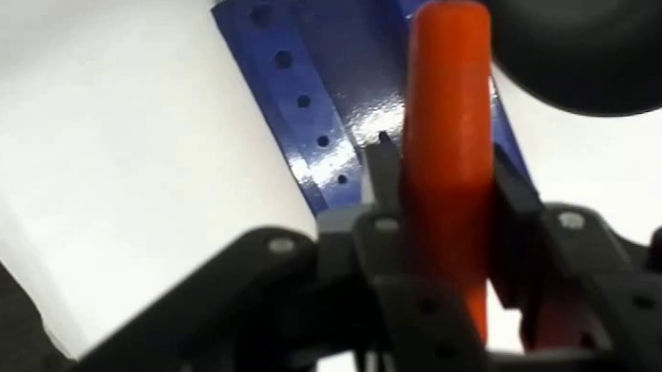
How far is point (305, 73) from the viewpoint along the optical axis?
35.9 cm

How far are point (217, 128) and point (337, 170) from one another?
0.240 feet

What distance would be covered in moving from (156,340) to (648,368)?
0.062 m

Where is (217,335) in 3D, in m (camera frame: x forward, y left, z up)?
(0.098, 0.016, -0.021)

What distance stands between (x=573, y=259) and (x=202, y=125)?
0.987 ft

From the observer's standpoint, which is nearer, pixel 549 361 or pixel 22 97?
pixel 549 361

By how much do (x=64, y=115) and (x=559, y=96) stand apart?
0.265m

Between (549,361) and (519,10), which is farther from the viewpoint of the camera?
(519,10)

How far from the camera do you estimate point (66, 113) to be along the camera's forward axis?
0.377 m

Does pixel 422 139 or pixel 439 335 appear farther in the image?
pixel 422 139

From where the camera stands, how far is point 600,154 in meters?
0.416

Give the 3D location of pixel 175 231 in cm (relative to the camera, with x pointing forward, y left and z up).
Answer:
(40.1, 9.0, -2.6)

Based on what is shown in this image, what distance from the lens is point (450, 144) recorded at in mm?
146

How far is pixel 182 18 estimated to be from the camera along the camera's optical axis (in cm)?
37.0

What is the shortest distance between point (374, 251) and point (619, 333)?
0.138 feet

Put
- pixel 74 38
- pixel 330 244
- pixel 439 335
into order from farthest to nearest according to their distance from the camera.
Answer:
pixel 74 38 > pixel 330 244 > pixel 439 335

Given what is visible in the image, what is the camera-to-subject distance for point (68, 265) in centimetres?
40.0

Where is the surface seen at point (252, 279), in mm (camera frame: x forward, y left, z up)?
(109, 12, -15)

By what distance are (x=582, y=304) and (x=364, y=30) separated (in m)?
0.279

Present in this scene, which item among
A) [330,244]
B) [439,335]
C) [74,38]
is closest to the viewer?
[439,335]

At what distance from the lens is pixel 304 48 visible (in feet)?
1.172

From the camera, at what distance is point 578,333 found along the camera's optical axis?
4.12 inches

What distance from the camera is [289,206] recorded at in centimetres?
40.9
